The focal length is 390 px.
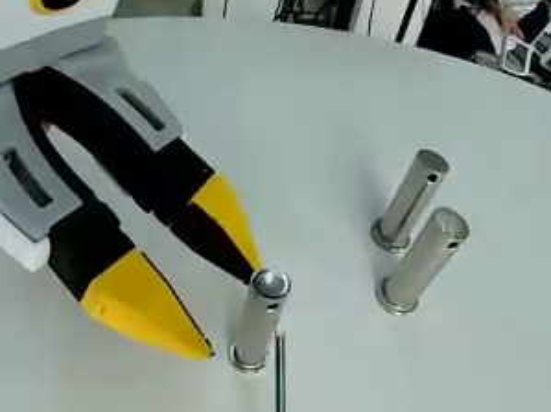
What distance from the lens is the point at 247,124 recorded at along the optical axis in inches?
11.80

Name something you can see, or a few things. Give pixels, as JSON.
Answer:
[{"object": "thin cotter pin", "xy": [279, 379]}]

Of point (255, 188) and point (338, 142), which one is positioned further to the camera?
point (338, 142)

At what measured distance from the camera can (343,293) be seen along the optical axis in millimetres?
204

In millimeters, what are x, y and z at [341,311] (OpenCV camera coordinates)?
(35, 54, 196)

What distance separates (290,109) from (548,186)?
28.2 centimetres

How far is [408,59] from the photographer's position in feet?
1.610

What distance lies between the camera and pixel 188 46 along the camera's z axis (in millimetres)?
393

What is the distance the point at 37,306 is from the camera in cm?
16.4

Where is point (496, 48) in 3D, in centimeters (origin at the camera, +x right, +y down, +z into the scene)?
(136.2, -101.3, 200.5)

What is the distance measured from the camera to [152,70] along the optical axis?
343mm

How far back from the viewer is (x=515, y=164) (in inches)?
13.93

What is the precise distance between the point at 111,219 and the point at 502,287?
23.9 centimetres

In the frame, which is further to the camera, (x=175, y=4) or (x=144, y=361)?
(x=175, y=4)

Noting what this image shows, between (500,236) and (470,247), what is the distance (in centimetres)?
4.0

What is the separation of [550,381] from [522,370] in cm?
2.6

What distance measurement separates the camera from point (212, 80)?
34.4cm
